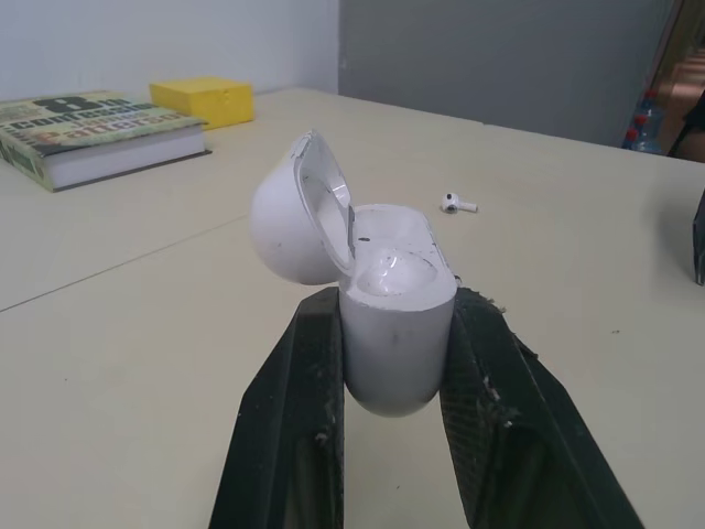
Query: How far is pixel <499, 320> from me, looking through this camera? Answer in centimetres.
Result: 7.5
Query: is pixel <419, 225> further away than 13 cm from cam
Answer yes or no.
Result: No.
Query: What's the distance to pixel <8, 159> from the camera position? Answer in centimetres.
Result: 44.0
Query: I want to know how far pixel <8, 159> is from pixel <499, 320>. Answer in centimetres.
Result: 54.3
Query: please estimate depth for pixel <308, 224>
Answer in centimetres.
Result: 7.0
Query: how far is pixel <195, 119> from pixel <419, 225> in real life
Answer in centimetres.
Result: 45.8
